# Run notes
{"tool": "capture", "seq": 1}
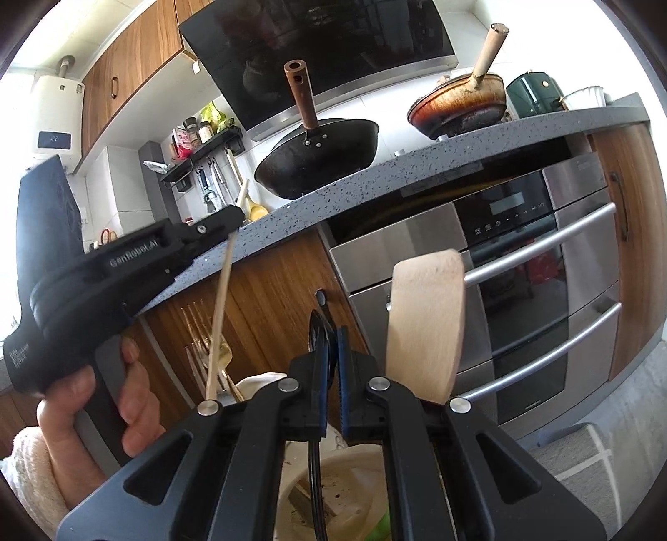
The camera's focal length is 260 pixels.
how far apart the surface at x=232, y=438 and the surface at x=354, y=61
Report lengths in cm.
102 centimetres.

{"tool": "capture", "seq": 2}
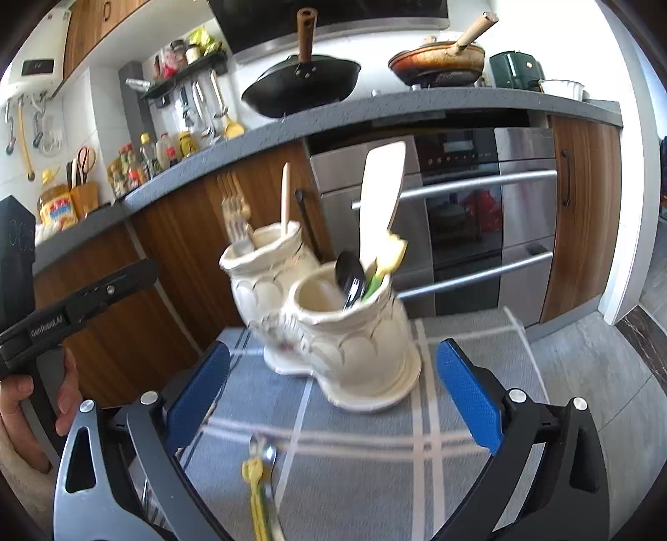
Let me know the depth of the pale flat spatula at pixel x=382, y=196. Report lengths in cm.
19 centimetres.

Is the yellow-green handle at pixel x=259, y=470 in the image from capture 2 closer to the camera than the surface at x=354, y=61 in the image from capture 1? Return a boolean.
True

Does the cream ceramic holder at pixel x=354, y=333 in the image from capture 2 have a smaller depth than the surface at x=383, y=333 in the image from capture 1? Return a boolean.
True

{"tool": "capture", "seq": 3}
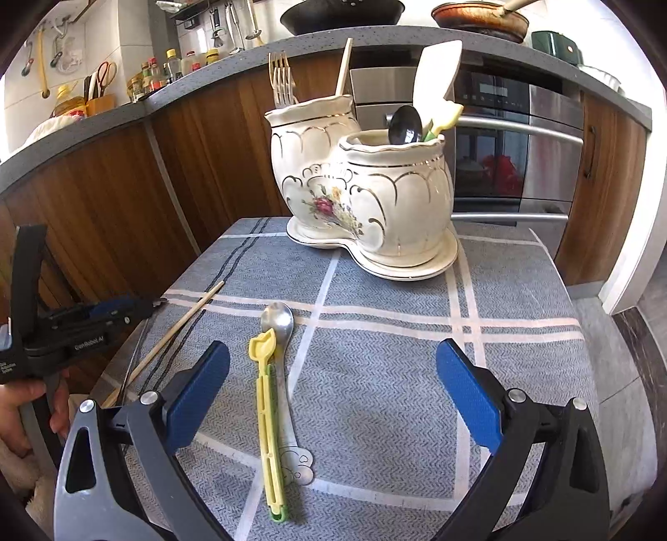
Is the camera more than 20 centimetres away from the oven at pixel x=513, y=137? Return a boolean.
True

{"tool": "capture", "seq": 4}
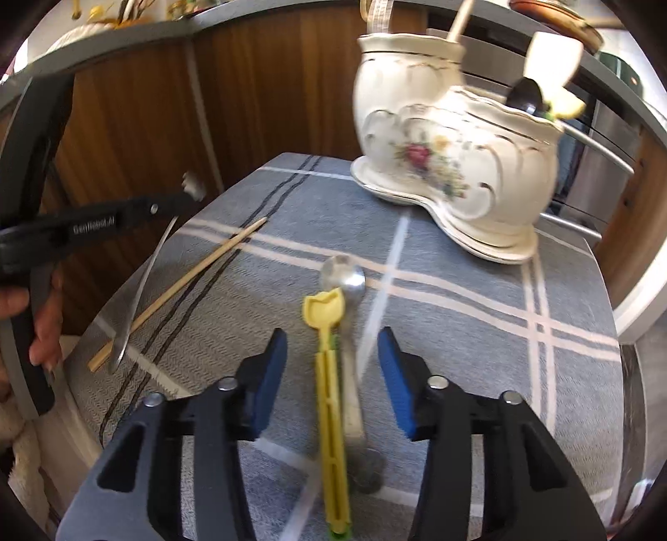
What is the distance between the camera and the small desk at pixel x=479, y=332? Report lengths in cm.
14 centimetres.

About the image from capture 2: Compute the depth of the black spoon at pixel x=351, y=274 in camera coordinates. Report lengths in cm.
19 centimetres.

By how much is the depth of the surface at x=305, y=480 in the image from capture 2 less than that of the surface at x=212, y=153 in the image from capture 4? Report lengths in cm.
37 centimetres.

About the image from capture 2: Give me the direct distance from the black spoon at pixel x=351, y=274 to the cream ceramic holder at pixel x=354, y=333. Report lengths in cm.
4 centimetres.

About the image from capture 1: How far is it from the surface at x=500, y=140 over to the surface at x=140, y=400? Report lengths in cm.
47 centimetres.

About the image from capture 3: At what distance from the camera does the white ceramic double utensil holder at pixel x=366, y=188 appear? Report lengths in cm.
16 centimetres.

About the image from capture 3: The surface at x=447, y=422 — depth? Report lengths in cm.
12 centimetres.

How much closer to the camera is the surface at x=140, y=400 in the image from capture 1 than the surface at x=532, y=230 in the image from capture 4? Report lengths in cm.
7 centimetres.

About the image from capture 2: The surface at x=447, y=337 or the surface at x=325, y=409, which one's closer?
The surface at x=325, y=409.

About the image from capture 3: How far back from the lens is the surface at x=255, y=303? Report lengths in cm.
23 centimetres.

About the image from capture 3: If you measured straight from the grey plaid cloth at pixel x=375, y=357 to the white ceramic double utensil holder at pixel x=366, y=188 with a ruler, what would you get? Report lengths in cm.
11 centimetres.

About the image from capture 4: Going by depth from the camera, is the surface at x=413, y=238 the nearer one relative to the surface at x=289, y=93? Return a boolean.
True

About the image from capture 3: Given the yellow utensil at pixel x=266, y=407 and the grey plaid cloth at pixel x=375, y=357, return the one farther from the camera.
The grey plaid cloth.

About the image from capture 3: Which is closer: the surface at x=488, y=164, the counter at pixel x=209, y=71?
The counter at pixel x=209, y=71.

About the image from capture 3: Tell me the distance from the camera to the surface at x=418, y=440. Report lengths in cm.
12 centimetres.

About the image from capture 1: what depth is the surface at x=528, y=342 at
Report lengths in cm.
36 centimetres.

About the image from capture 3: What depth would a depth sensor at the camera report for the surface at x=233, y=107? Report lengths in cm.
42 centimetres.

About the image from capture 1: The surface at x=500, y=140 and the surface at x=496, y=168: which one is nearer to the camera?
The surface at x=500, y=140.

